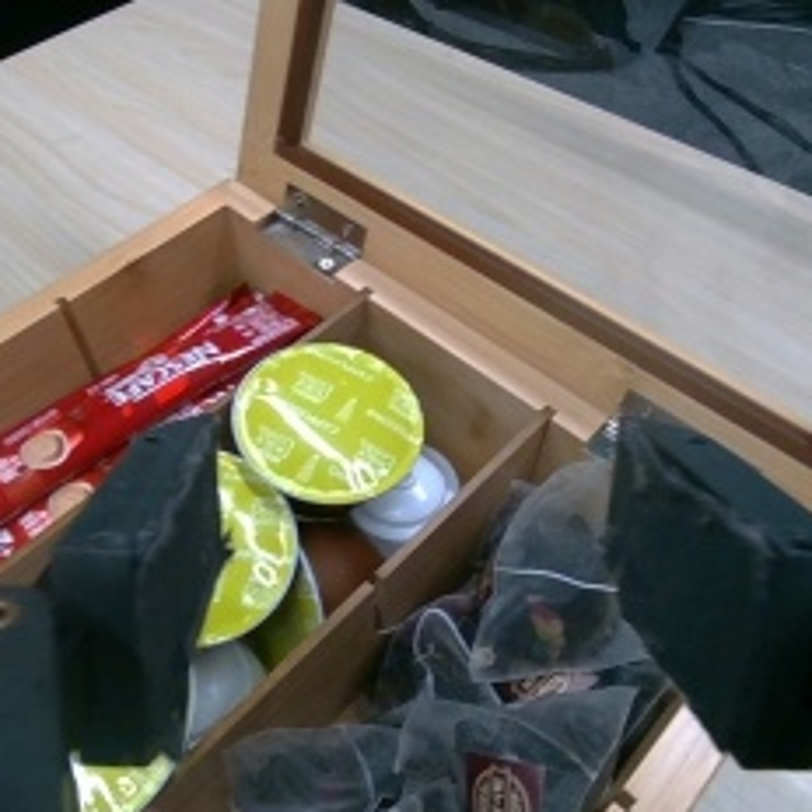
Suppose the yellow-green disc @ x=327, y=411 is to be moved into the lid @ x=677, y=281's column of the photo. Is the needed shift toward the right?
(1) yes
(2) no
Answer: 1
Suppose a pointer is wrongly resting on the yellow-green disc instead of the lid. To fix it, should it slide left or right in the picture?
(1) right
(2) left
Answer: 1
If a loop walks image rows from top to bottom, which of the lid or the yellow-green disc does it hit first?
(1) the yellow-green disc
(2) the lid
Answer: 2
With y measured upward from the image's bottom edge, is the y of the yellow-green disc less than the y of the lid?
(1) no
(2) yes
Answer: 2
